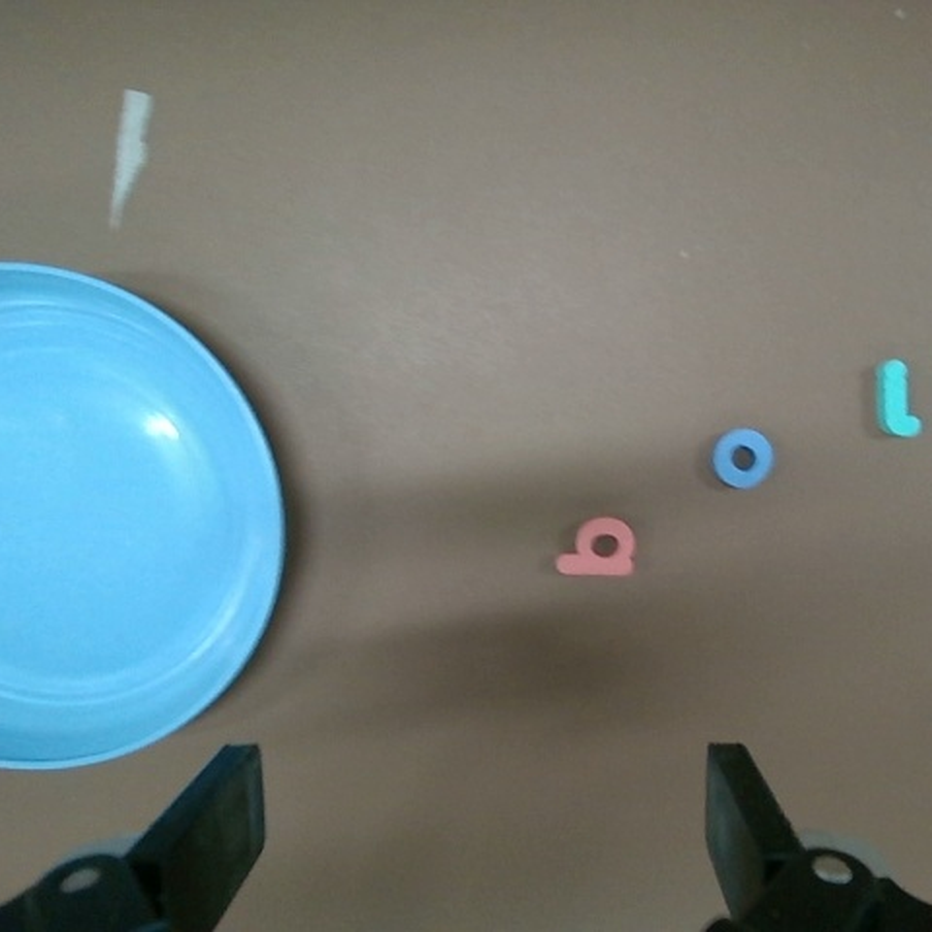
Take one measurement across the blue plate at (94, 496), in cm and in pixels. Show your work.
True span ~ 19.0 cm
Edge pixels: (95, 280), (95, 762)
Apparent span = 762 - 280 = 482 px
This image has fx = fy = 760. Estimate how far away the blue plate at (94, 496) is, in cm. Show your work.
Depth = focal length * true span / apparent span = 760 * 19.0 / 482 = 30.0 cm
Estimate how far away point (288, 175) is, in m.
0.305
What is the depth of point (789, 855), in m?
0.112
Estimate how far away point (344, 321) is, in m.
0.311
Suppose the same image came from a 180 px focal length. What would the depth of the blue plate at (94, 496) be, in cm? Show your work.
Depth = focal length * true span / apparent span = 180 * 19.0 / 482 = 7.1 cm
